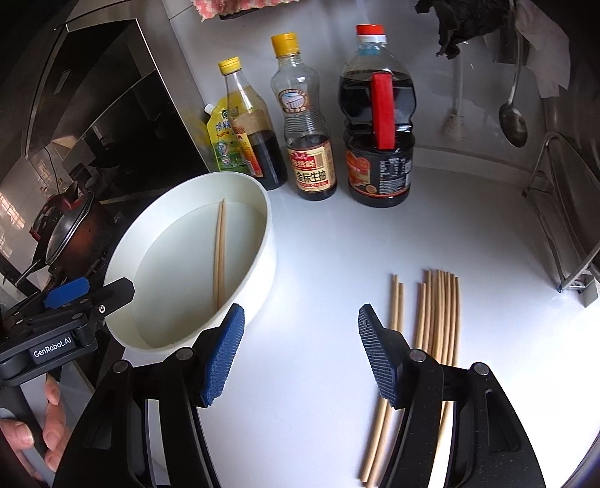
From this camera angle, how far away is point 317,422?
0.619 ft

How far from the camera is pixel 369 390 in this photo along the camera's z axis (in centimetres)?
19.8

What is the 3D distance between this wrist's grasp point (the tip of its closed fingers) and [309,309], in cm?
13.9

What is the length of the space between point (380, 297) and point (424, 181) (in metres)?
0.236

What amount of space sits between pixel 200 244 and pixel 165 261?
0.072 metres

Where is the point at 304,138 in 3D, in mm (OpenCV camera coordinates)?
(4, -157, 281)

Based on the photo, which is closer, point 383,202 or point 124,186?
point 383,202

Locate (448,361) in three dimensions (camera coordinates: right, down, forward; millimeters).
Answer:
(155, 112, 189)

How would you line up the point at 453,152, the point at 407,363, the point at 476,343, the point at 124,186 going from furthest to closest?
the point at 124,186, the point at 453,152, the point at 476,343, the point at 407,363

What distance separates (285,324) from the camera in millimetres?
260

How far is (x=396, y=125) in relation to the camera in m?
0.234

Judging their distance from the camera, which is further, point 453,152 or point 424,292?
point 453,152

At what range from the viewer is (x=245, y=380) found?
0.747ft

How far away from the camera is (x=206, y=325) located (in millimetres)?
187

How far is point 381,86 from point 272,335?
0.304 m

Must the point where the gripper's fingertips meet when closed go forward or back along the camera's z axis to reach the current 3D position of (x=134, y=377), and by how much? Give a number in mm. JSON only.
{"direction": "back", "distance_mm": 68}

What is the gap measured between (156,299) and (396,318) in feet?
1.059

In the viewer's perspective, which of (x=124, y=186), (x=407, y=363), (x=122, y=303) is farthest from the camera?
(x=124, y=186)

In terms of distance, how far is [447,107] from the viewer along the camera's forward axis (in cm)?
26.8

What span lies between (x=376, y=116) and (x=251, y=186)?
0.191 m

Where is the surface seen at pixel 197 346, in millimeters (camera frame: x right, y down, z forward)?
(-42, 37, 82)

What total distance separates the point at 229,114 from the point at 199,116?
0.478 feet

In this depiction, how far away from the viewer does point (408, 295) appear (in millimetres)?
247

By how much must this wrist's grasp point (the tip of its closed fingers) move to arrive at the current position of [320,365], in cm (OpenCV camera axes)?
(1.9, 8.0, 9.5)

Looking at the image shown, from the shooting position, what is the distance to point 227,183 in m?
0.346

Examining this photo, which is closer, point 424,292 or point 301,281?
point 424,292

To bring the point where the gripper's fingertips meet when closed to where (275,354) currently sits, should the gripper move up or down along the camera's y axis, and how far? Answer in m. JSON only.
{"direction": "down", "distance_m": 0.074}
